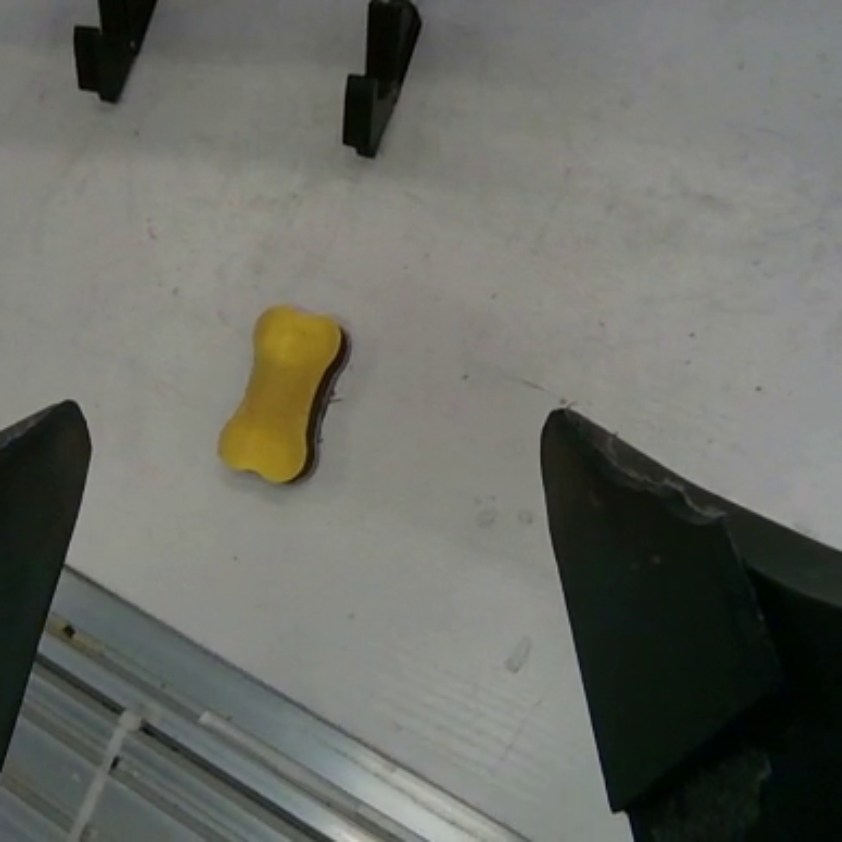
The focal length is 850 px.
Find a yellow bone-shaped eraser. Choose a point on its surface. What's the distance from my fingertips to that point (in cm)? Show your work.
Where the fingertips would meet: pixel (311, 429), depth ≈ 14.9 cm
Yellow bone-shaped eraser: pixel (268, 441), depth ≈ 35.4 cm
Ahead = object depth − fingertip depth = 35.4 − 14.9 = 20.5 cm
Right of the fingertips ≈ -2.7 cm
Down from the fingertips ≈ 2.8 cm
Total distance = √(ahead² + right² + down²) = √(20.5² + (-2.7)² + 2.8²) = 20.9 cm
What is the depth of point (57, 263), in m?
0.43
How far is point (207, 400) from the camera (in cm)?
38.7
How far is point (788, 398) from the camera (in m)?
0.32
